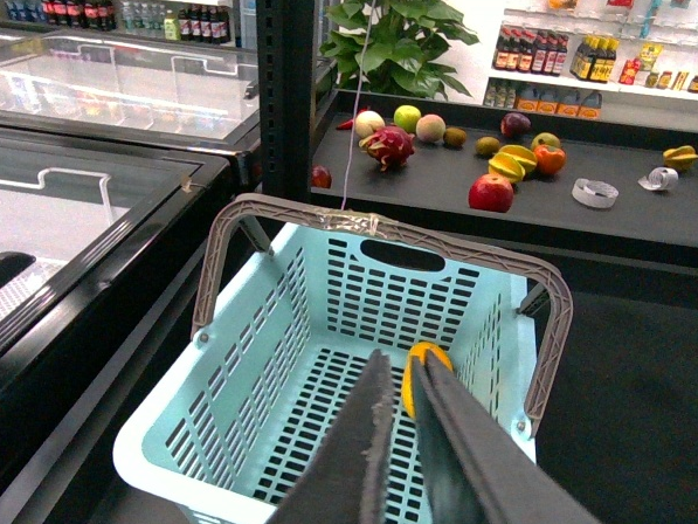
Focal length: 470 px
Tell me if the surface at (x=443, y=402) is nearer to the camera than 4 inches.
=> yes
How far does the surface at (x=385, y=118) lie from the point of view of this shot, in inches? Use a full sentence.
=> From the look of it, the surface at (x=385, y=118) is 60.3 inches from the camera.
What is the distance between the camera and the surface at (x=485, y=322), in inches? Use a full sentence.
=> In camera coordinates, the surface at (x=485, y=322) has a depth of 22.3 inches.
which is deeper the surface at (x=471, y=439) or the surface at (x=676, y=510)
Use a full sentence.
=> Of the pair the surface at (x=471, y=439) and the surface at (x=676, y=510), the one farther out is the surface at (x=676, y=510).
Estimate the camera's range to the surface at (x=26, y=315). Report lengths in inches. Use a full sentence.
=> The picture puts the surface at (x=26, y=315) at a depth of 18.4 inches.
How far off is the surface at (x=495, y=352) from whoever took this picture, in inches? Use a full sentence.
=> The estimated depth of the surface at (x=495, y=352) from the camera is 18.8 inches.
